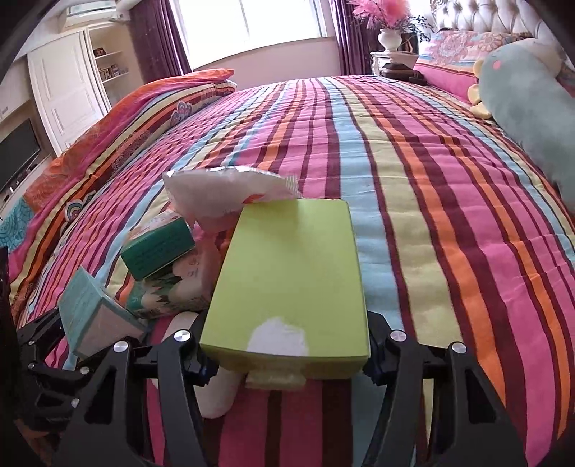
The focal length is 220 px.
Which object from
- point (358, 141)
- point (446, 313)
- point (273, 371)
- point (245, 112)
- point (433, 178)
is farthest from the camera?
point (245, 112)

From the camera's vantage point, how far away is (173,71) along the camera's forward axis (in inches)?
72.73

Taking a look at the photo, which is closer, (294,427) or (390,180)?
(294,427)

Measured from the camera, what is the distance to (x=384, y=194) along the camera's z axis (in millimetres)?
189

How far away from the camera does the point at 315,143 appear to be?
28.7cm

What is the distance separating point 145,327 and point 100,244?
20.8 cm

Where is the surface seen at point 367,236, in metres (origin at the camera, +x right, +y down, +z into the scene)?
(0.058, -0.001, 0.159)

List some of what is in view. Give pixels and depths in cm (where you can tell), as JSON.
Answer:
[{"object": "folded duvet", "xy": [125, 119], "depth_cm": 48.5}, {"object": "striped quilt", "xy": [430, 179], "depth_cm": 19.2}, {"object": "patterned packet", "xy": [175, 291], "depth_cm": 12.6}, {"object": "lime green box", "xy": [291, 279], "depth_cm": 7.5}, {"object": "vase", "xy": [390, 39]}, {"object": "long grey-blue plush toy", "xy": [532, 119]}]

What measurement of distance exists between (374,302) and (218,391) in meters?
0.105

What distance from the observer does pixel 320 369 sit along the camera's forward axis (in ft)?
0.207

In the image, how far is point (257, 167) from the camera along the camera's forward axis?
26.5 centimetres

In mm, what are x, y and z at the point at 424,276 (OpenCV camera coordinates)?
(89, 25, 126)

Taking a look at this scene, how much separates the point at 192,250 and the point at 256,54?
272.0 cm

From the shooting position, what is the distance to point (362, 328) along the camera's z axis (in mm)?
63

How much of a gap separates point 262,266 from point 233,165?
241mm

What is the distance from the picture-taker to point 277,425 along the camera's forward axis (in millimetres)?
83

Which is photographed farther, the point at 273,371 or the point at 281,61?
the point at 281,61

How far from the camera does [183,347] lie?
2.49 inches
